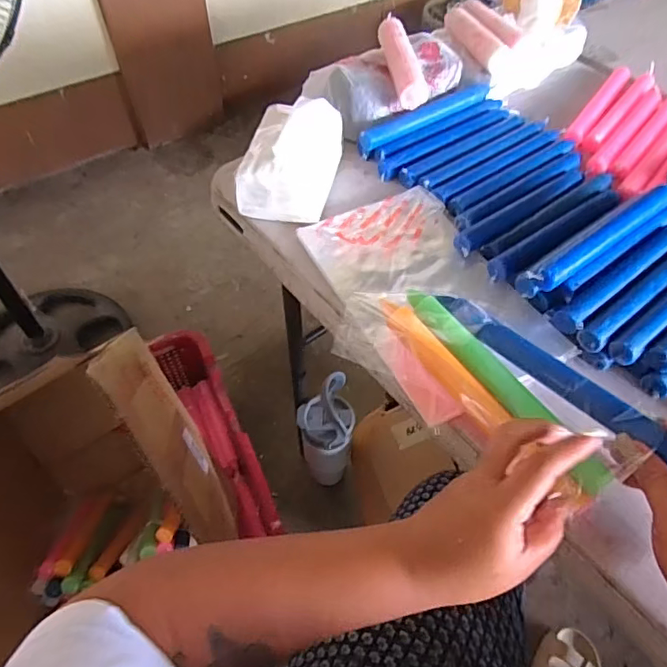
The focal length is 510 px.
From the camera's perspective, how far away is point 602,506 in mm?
374

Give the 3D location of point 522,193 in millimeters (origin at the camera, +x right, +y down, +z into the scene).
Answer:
(211, -156, 564)

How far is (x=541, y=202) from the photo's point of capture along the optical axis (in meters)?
0.557

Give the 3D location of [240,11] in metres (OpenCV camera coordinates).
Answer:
(-0.321, -1.114, 1.753)

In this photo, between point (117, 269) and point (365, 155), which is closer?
point (365, 155)

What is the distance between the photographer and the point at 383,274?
0.497 m

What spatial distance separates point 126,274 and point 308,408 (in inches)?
34.11

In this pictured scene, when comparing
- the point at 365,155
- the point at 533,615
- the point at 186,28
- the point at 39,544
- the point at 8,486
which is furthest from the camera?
the point at 186,28

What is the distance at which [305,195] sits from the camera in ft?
1.788

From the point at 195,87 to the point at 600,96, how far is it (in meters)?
1.548

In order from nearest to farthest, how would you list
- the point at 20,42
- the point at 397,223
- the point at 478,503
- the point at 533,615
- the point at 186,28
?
the point at 478,503
the point at 397,223
the point at 533,615
the point at 20,42
the point at 186,28

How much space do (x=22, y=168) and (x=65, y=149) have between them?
0.154m

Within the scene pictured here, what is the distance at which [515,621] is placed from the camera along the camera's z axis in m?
0.505

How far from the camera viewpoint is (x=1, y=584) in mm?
628

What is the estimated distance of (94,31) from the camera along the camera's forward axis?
5.041 feet

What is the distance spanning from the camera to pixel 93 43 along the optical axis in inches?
61.54

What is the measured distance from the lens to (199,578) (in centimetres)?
30.2

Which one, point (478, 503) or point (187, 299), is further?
point (187, 299)

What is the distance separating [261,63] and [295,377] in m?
1.568

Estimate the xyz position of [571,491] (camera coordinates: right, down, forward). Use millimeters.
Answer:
(157, 104, 333)

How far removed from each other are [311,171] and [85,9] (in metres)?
1.395

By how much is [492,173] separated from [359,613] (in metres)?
0.476
